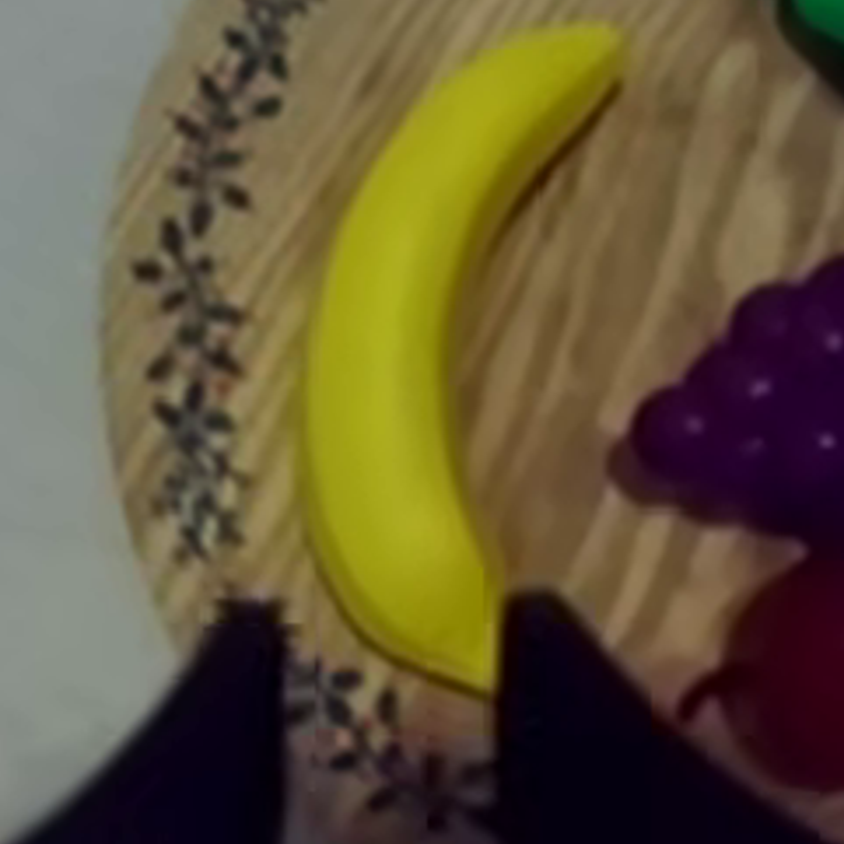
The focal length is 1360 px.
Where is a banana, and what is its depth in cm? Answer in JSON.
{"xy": [400, 544], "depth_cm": 27.3}
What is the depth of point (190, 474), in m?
0.31
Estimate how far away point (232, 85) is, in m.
0.33
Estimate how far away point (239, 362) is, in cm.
31.3
